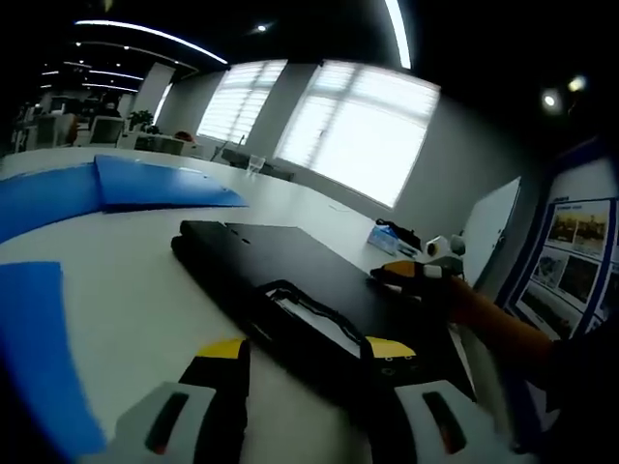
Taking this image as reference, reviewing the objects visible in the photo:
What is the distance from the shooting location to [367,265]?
0.41 metres

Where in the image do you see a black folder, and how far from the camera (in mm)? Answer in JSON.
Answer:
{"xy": [290, 280], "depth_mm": 189}

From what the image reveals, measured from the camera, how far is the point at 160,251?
0.540 ft

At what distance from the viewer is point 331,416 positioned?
9.3cm

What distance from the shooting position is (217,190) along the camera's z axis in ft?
1.36

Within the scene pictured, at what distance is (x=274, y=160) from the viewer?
9.118 ft

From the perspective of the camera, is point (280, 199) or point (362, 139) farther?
point (362, 139)

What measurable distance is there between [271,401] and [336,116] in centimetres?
280.4

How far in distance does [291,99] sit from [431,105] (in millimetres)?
2010

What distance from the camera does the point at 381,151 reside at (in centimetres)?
203.1

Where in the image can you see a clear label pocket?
[305, 314]

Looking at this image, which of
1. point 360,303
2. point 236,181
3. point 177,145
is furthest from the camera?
point 177,145

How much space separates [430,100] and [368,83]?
0.84m

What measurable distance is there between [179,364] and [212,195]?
1.148 ft

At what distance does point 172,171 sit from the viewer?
14.69 inches

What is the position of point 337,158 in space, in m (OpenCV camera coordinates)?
(0.361, -1.068, 2.314)

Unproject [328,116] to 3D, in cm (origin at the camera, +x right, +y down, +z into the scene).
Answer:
(27.5, -169.8, 228.9)

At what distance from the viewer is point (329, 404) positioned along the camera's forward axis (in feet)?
0.33
